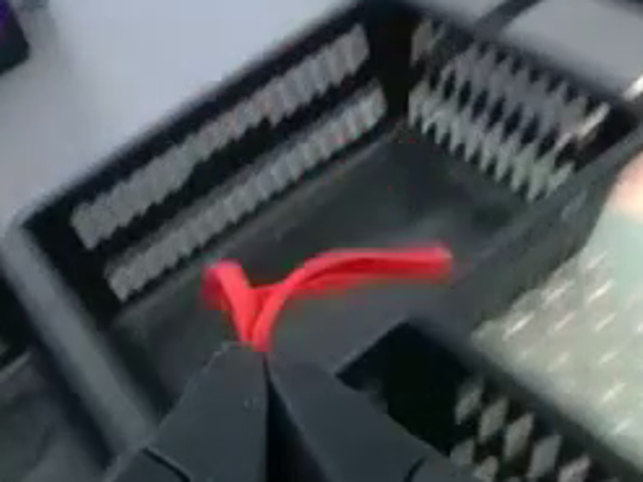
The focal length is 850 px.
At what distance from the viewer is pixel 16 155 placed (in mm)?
2012

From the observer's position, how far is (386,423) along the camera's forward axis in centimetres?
8.2

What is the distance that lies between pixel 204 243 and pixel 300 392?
20.9cm

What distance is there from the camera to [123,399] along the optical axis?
20.4 cm

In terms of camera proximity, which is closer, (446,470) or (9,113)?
(446,470)

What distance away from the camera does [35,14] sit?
2484 mm

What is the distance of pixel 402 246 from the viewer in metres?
0.288

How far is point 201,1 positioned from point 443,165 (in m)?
2.141

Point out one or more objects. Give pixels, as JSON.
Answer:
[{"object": "red rubber band", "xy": [324, 282]}]

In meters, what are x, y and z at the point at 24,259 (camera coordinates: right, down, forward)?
(-0.089, 0.005, 0.242)

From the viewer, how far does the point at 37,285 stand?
0.235 meters

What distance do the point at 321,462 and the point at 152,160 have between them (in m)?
0.209

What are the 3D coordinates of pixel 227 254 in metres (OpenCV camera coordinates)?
(-0.034, 0.005, 0.297)

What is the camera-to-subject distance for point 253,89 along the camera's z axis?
28.3 cm

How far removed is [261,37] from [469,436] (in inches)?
79.69

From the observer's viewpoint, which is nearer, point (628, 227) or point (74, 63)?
point (628, 227)

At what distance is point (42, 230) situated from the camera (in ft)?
0.841

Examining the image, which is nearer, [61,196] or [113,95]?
[61,196]
